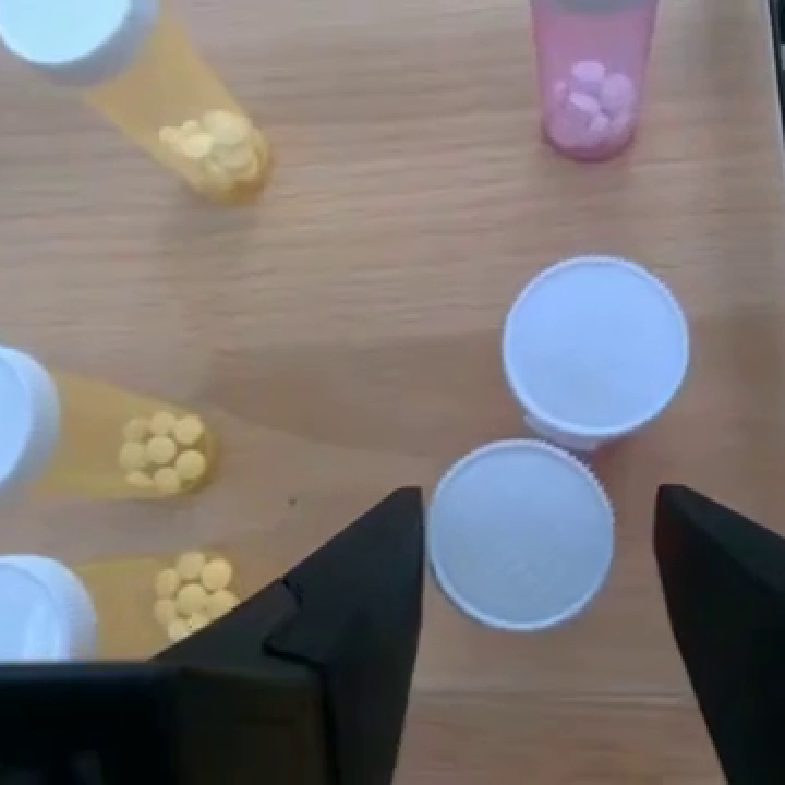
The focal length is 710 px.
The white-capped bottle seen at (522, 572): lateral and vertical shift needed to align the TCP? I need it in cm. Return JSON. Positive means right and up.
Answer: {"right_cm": -0.5, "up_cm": 0.0}
